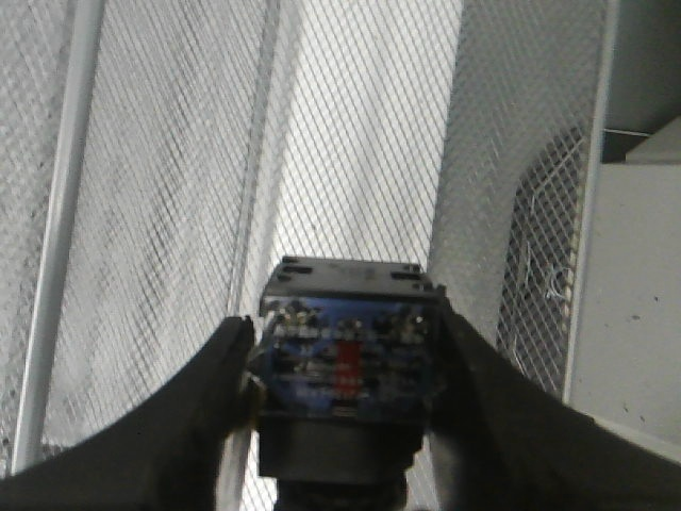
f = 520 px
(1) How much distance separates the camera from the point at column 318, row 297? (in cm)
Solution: Approximately 10.6 cm.
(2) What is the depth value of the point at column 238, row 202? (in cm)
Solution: About 29.3 cm.
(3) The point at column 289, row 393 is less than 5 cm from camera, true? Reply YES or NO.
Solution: NO.
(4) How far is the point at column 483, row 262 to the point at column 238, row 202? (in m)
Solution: Estimated: 0.138 m.
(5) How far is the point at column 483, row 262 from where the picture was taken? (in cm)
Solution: Roughly 27.9 cm from the viewpoint.
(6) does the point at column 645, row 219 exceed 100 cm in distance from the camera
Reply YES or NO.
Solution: NO.
